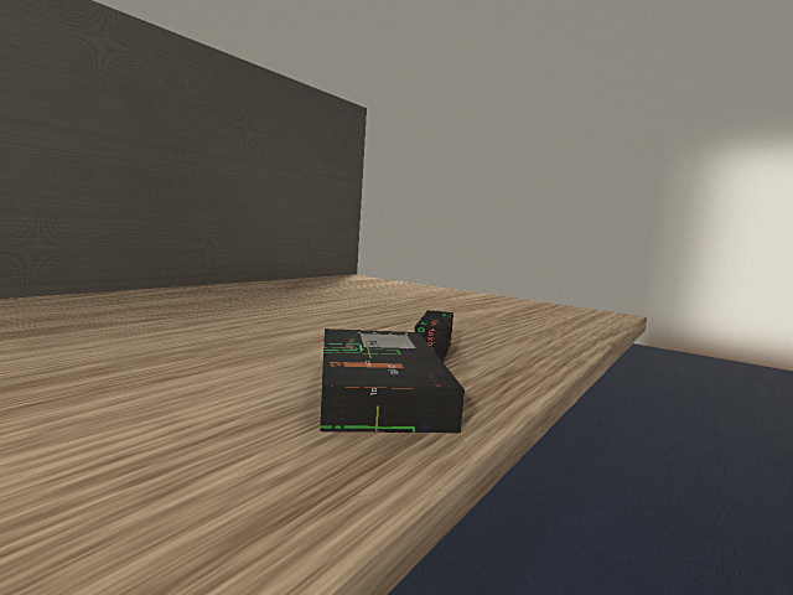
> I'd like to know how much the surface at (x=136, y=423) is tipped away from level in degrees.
0
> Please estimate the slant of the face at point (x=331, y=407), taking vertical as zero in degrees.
0
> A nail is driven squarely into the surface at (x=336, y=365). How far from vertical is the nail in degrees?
0
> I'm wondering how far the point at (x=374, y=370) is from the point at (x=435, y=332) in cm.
15.5
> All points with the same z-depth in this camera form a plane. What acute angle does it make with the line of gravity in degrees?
8
